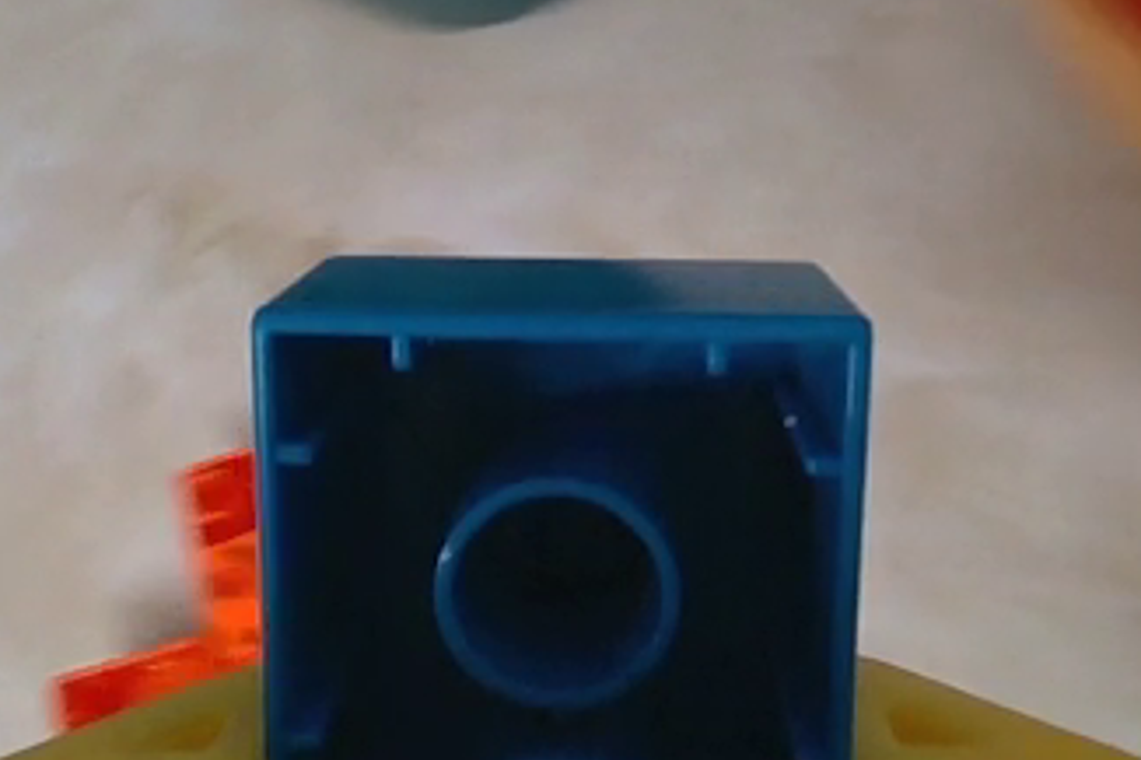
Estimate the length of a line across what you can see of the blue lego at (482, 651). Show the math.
Real size ≈ 3.1 cm
Edge pixels: (267, 651), (852, 651)
Apparent size = 852 - 267 = 585 px
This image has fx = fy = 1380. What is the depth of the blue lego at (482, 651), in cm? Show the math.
Distance from the camera = focal length * real size / apparent size = 1380 * 3.1 / 585 = 7.3 cm
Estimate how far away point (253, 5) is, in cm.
31.1
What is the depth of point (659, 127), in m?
0.274
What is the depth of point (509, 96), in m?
0.286
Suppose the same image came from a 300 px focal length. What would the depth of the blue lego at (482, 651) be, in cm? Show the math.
Distance from the camera = focal length * real size / apparent size = 300 * 3.1 / 585 = 1.6 cm
